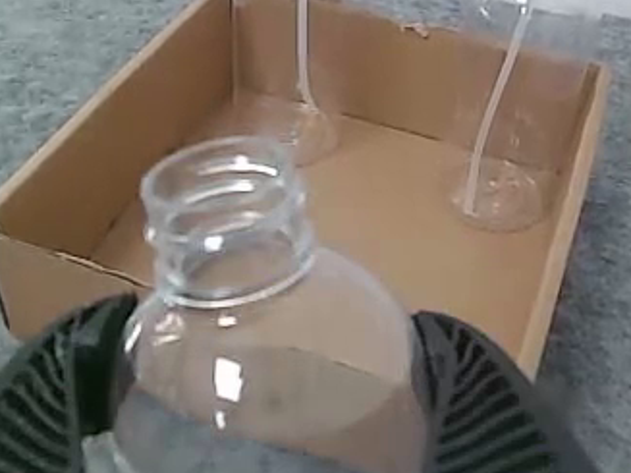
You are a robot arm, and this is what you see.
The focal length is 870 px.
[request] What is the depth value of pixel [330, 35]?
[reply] Pixel [330, 35] sits about 312 mm away.
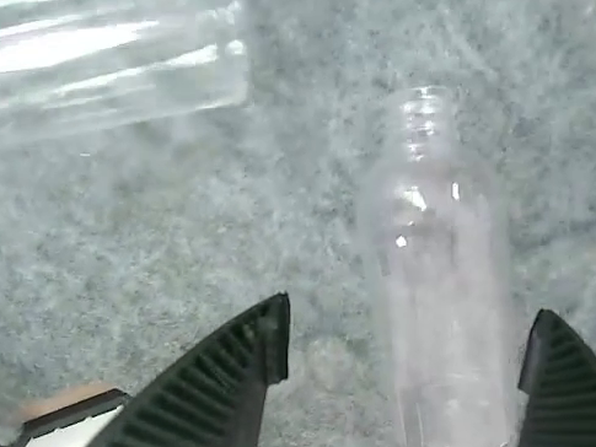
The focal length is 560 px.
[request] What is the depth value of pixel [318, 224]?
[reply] Pixel [318, 224] sits about 185 mm away.
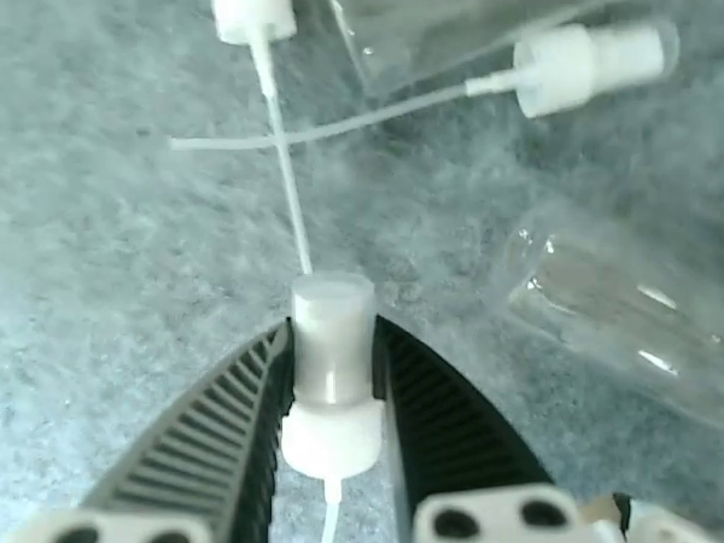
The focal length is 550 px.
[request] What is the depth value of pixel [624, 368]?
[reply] Pixel [624, 368] sits about 199 mm away.
